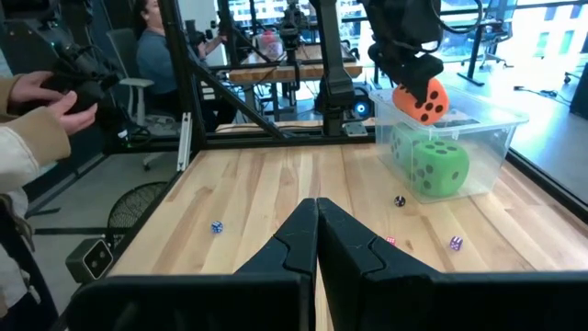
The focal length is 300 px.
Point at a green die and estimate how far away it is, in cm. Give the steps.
Position in the image: (439, 156)
Opposite edges: (412, 166), (467, 171)
Apparent size = √((467 − 412)² + (171 − 166)²) = 55 px
Actual size ≈ 8.8 cm
Depth = focal length × actual size / apparent size = 300 × 8.8 / 55 = 48.0 cm
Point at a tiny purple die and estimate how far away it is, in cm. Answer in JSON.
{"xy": [456, 243], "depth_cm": 43.0}
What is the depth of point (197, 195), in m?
0.609
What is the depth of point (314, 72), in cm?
168.4
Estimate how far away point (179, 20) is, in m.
0.660
